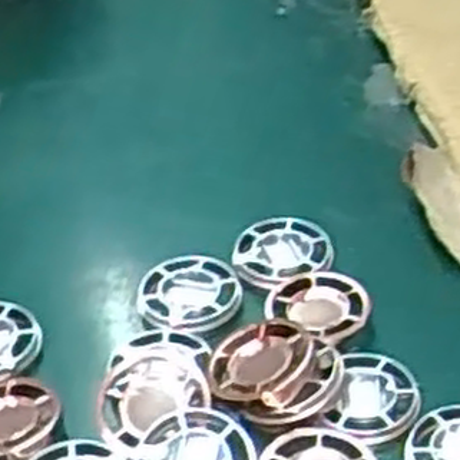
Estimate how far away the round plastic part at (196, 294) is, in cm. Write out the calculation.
Edge pixels: (136, 294), (243, 294)
Real span ≈ 4.2 cm
Apparent span = 243 − 136 = 107 px
Focal length ≈ 1120 px
Distance = focal length × real span / apparent span = 1120 × 4.2 / 107 = 44.0 cm
